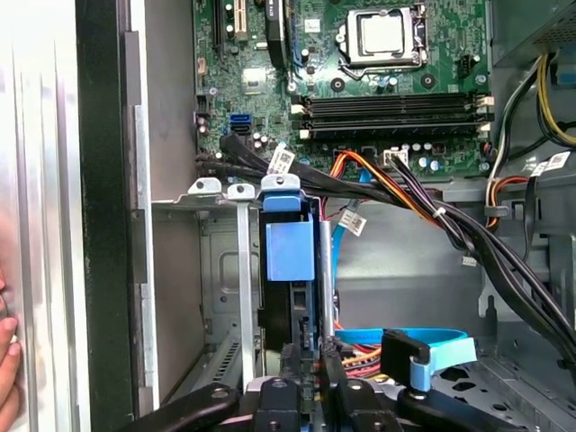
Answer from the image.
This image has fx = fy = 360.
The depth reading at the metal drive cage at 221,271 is 0.32 m.
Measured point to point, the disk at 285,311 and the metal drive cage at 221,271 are 0.16 m apart.
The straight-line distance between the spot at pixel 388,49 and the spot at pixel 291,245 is 0.22 m.
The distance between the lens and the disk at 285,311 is 0.16 m.
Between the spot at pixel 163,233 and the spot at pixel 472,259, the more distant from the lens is the spot at pixel 472,259.
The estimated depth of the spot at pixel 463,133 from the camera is 0.29 m.
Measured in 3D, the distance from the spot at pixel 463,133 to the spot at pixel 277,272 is 0.22 m.
